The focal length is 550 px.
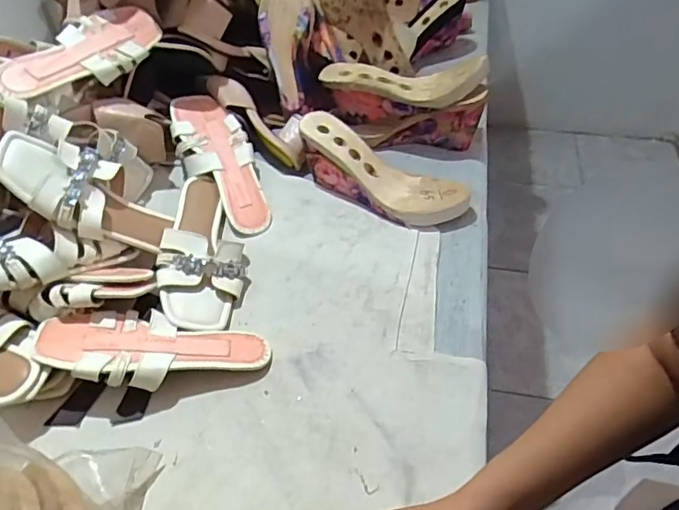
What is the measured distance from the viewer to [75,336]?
22.91 inches

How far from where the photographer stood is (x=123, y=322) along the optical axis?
0.604 metres

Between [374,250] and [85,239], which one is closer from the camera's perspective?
[85,239]

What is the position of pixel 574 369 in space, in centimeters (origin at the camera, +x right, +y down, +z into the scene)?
(59.9, 29.1, 141.0)

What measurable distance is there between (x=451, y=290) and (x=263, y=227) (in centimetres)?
26.0

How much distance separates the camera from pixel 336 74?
0.807m

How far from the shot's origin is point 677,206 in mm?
1725

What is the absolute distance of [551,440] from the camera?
1.357ft

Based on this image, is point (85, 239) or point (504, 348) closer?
point (85, 239)

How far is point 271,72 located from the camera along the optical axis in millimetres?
850

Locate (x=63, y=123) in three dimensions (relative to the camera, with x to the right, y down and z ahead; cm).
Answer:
(-33.2, -15.8, 66.5)

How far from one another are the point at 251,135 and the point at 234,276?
24.2 centimetres

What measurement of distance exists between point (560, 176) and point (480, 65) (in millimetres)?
1148

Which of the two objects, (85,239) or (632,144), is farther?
(632,144)

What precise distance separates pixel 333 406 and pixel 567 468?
0.774ft

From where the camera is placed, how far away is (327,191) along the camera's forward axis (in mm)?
778

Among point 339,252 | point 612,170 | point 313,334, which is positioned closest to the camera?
point 313,334

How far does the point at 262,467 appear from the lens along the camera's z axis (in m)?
0.530

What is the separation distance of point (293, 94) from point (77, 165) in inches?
12.34

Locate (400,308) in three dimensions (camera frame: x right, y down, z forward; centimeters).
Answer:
(7.1, 6.3, 64.3)

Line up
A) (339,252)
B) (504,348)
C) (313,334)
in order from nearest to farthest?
(313,334) < (339,252) < (504,348)

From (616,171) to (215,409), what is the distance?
1.605 metres

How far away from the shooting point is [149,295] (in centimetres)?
63.6
